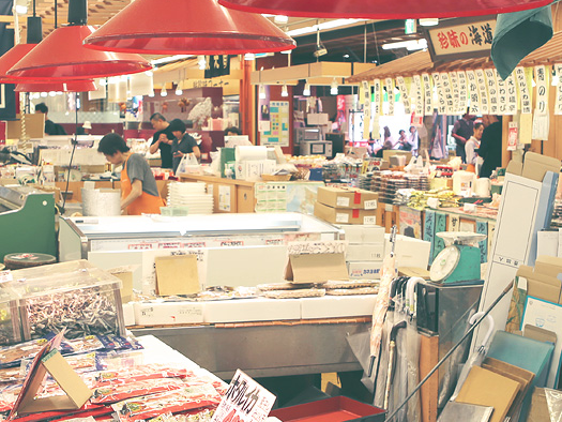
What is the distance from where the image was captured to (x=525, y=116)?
32.4ft

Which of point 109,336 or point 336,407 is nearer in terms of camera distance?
point 109,336

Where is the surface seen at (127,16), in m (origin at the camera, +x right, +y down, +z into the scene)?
(-0.40, -0.50, 2.26)

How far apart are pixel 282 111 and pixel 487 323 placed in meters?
16.0

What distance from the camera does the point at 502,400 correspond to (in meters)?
3.67

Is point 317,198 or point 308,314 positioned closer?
point 308,314

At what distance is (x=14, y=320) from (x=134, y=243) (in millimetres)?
1612

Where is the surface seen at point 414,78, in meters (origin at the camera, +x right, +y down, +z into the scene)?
(1.63, -1.61, 10.58)

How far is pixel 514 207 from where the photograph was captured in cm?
411

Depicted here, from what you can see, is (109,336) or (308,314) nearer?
(109,336)

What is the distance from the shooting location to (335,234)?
4.88m

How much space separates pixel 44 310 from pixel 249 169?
708 cm

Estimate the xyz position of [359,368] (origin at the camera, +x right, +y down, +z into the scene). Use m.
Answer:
(0.39, 0.79, 4.33)

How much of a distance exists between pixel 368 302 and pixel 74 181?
21.1 feet

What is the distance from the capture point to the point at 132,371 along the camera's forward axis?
278 centimetres

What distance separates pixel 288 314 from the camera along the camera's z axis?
4114 mm

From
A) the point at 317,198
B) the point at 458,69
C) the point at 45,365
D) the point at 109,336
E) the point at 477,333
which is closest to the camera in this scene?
the point at 45,365

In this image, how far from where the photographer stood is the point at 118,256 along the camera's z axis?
4408 millimetres

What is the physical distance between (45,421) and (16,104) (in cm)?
663

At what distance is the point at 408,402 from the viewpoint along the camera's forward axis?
3910 millimetres

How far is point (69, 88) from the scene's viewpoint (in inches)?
187

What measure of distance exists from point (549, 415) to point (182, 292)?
180cm

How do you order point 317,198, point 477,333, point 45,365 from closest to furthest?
point 45,365 → point 477,333 → point 317,198
